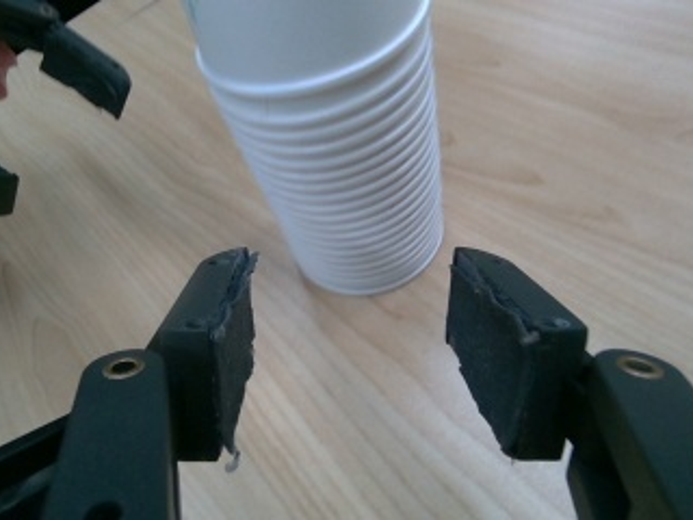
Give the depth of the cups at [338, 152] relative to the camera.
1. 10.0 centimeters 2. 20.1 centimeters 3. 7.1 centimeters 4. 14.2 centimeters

4

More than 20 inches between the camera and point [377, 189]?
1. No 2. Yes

1

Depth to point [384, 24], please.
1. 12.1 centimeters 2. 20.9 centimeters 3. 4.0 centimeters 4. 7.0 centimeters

1

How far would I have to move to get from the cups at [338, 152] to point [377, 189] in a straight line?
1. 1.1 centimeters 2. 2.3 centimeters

2

